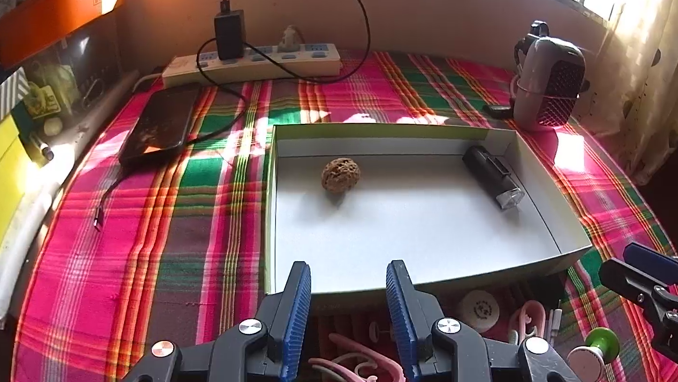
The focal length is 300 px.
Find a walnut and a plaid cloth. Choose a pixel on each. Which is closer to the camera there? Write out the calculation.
Walnut: pixel (340, 174), depth ≈ 21.8 cm
Plaid cloth: pixel (172, 267), depth ≈ 17.6 cm
Depths: 17.6 < 21.8
Answer: plaid cloth
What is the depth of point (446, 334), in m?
0.073
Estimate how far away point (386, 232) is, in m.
0.212
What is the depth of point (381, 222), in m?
0.217
